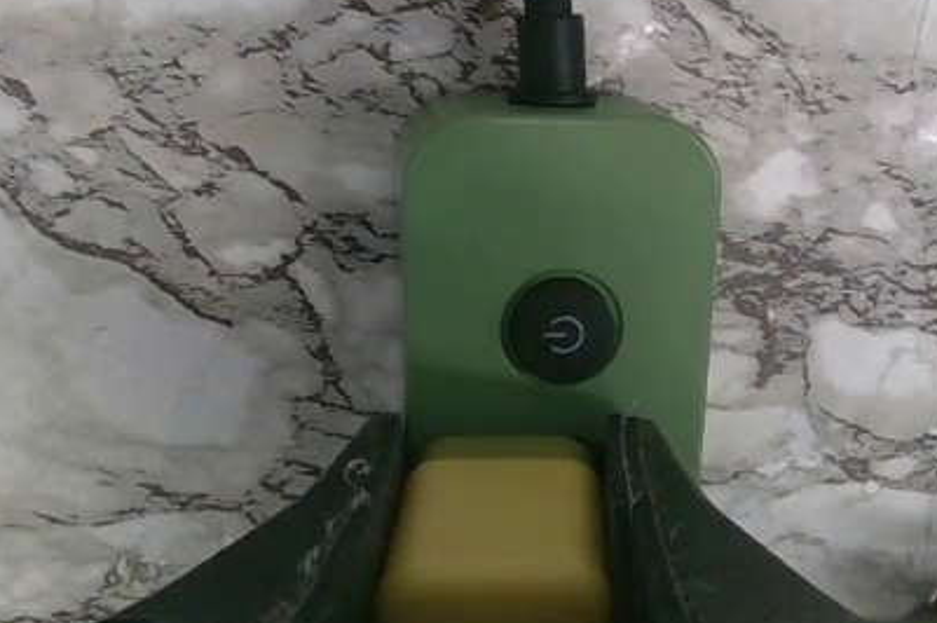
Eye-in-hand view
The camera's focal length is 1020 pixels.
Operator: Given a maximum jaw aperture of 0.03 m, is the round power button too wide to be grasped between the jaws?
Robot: No
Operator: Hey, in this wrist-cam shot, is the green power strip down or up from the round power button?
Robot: up
